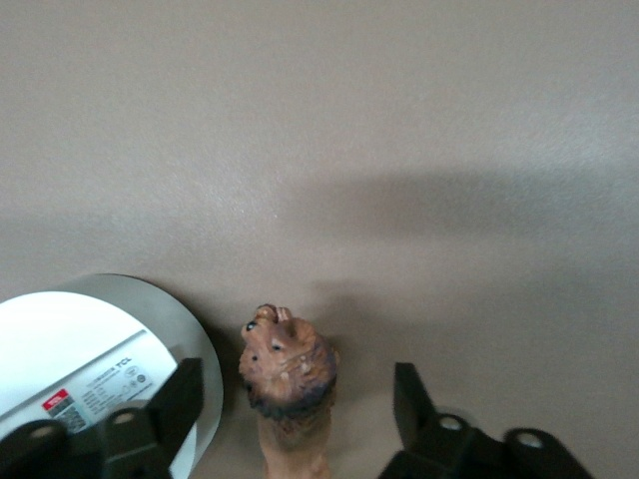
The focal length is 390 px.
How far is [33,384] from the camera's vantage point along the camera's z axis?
17.1 centimetres

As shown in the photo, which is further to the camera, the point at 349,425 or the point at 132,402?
the point at 349,425

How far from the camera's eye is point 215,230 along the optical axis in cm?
19.0

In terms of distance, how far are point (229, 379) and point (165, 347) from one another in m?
0.049

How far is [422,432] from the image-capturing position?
107 millimetres

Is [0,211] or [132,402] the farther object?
[0,211]

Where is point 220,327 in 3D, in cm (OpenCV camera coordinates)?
(-5.2, 4.3, 19.6)

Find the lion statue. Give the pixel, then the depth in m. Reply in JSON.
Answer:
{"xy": [288, 384], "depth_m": 0.117}

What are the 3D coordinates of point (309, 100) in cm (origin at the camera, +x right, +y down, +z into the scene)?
(-0.6, -6.7, 18.1)

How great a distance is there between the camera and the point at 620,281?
0.599ft

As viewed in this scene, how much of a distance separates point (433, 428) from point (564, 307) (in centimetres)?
11.8

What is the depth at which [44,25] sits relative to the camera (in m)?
0.183

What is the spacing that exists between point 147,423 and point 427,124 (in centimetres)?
16.1

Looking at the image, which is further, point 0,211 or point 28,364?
point 0,211

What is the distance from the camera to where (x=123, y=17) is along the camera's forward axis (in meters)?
0.180

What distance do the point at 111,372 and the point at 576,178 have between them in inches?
9.08

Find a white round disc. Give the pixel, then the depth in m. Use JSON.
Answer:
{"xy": [96, 364], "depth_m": 0.171}

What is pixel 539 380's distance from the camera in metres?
0.190

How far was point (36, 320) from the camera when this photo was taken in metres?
0.164
